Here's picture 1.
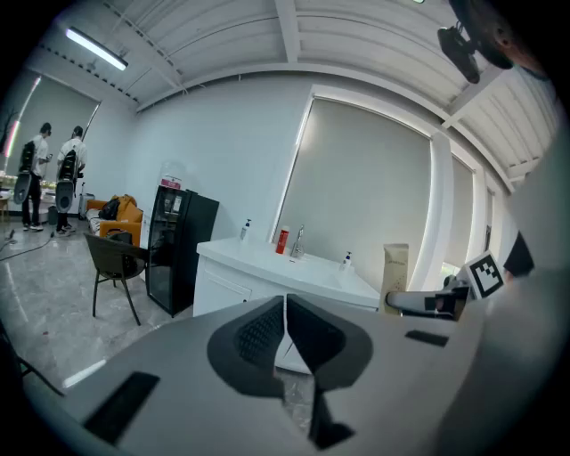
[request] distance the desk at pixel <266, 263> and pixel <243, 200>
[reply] 26.4 inches
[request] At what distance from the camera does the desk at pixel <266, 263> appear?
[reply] 27.8 inches
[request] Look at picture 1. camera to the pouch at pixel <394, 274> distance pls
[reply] 7.2 inches
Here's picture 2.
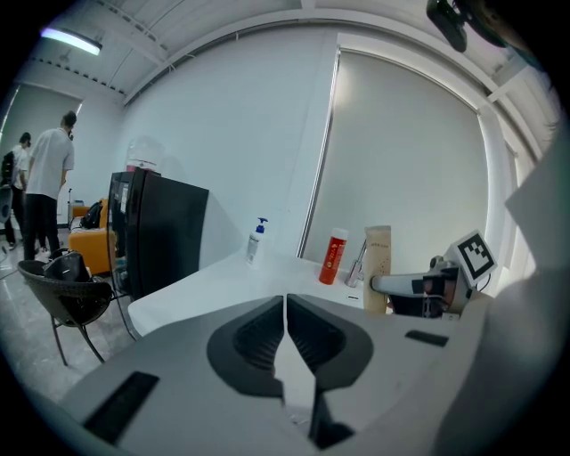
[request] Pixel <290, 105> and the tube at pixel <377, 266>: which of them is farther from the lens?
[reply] pixel <290, 105>
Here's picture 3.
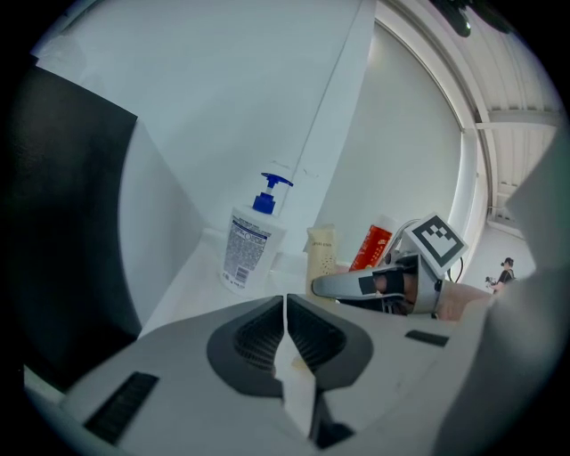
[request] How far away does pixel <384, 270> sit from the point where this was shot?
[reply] 5.0 inches
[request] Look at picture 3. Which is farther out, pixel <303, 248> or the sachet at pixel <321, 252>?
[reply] pixel <303, 248>
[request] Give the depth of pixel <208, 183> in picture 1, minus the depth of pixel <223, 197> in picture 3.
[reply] 35.8 inches
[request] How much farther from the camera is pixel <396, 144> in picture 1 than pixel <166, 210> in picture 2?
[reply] 27.4 inches
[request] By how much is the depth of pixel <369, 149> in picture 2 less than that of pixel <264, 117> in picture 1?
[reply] 18.6 inches
